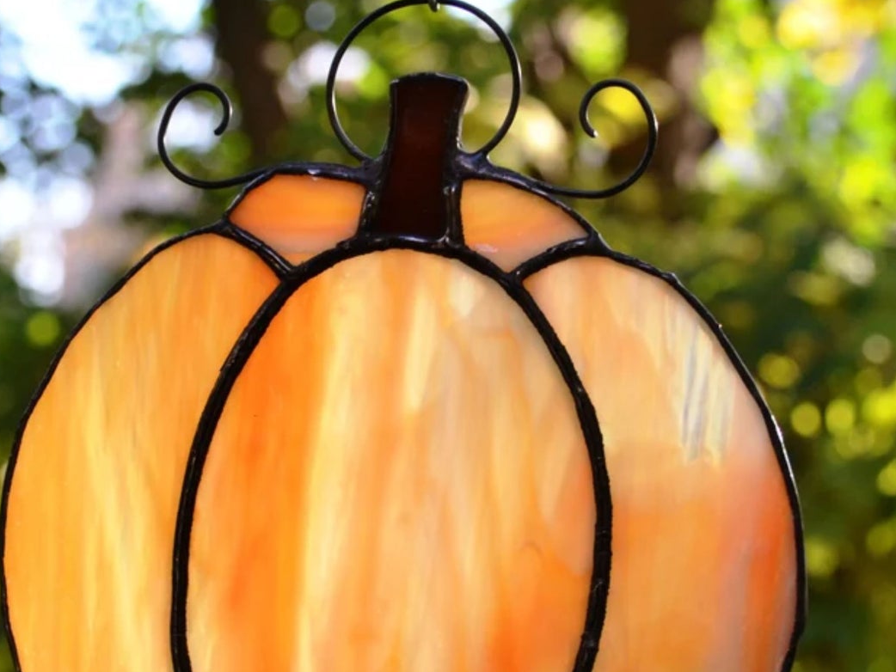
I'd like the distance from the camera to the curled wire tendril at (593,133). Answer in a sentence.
It's about 38.1 centimetres away.
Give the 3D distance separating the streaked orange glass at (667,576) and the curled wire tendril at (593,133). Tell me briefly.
Approximately 8.2 centimetres.
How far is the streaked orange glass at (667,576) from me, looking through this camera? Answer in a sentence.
The depth is 36.7 centimetres.
